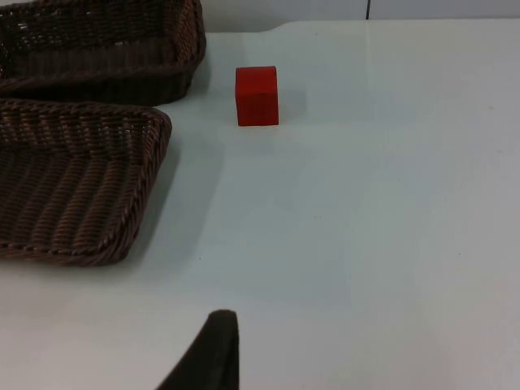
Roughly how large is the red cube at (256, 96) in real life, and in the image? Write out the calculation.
True size ≈ 6.7 cm
Edge pixels: (255, 67), (257, 125)
Apparent size = √((257 - 255)² + (125 - 67)²) = 58 px
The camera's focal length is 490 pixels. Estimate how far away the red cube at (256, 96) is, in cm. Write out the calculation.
Depth = focal length · true size / apparent size = 490 · 6.7 / 58 = 56.6 cm
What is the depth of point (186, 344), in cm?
41.9
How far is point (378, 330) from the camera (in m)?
0.42
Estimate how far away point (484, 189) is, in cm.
50.9
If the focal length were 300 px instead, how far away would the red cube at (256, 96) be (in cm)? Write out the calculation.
Depth = focal length · true size / apparent size = 300 · 6.7 / 58 = 34.7 cm
